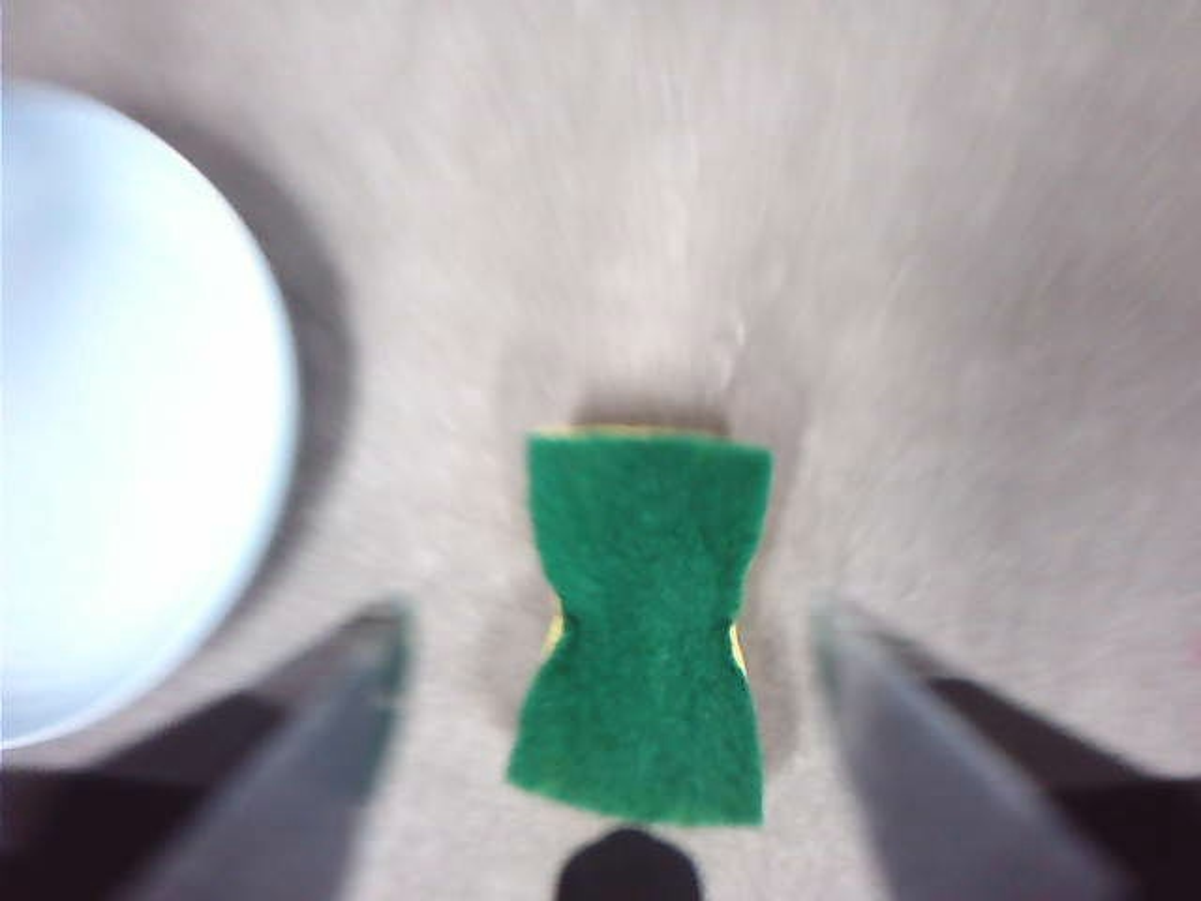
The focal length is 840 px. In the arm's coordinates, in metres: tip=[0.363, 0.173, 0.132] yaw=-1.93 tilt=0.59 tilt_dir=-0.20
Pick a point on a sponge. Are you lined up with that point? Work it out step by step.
Sponge: at (648, 622)
Going straight down, the gripper lands at: (645, 617)
Offset right in the image ≈ 0.002 m
Offset up in the image ≈ -0.002 m
Image right, in the arm's axes = (cos(yaw), sin(yaw)) = (cos(-1.93), sin(-1.93)) = (-0.352, -0.936)
Image up, in the arm's axes = (-sin(yaw), cos(yaw)) = (0.936, -0.352)
Move = offset right × image right + offset up × image up = 0.002 × (-0.352, -0.936) + (-0.002) × (0.936, -0.352) = (-0.003, -0.001) m
Target = tip + move = (0.363, 0.173) + (-0.003, -0.001) = (0.360, 0.172) m
Distance to move = √((-0.003)² + (-0.001)²) = 0.003 m
Lined up (within 0.02 m)? 0.003 < 0.02, so yes
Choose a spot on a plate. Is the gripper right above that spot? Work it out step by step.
Plate: at (113, 415)
Going straight down, the gripper lands at: (645, 617)
Offset right in the image ≈ -0.172 m
Offset up in the image ≈ 0.062 m
Image right, in the arm's axes = (cos(yaw), sin(yaw)) = (cos(-1.93), sin(-1.93)) = (-0.352, -0.936)
Image up, in the arm's axes = (-sin(yaw), cos(yaw)) = (0.936, -0.352)
Move = offset right × image right + offset up × image up = -0.172 × (-0.352, -0.936) + 0.062 × (0.936, -0.352) = (0.119, 0.139) m
Target = tip + move = (0.363, 0.173) + (0.119, 0.139) = (0.482, 0.312) m
Distance to move = √(0.119² + 0.139²) = 0.183 m
Lined up (within 0.02 m)? 0.183 ≥ 0.02, so no
